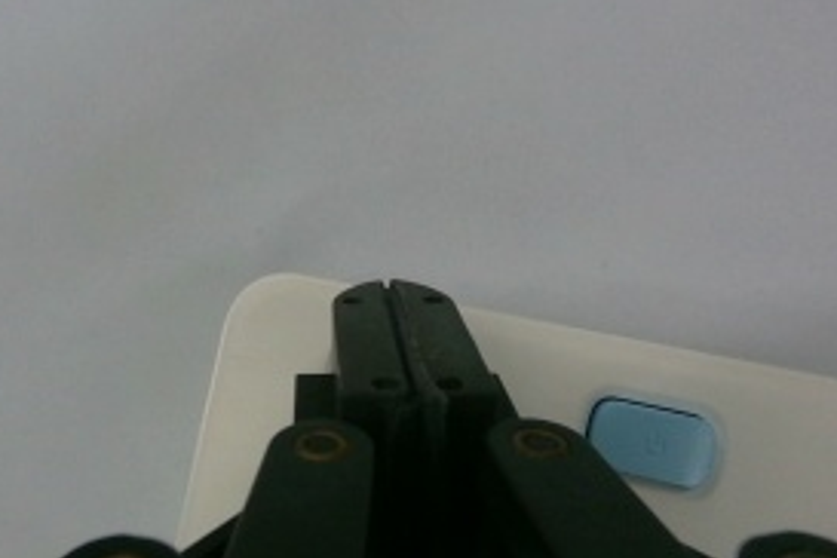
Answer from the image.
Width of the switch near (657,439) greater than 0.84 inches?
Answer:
No.
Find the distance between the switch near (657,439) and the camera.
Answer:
4.0 inches.
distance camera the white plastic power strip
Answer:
3.9 inches.
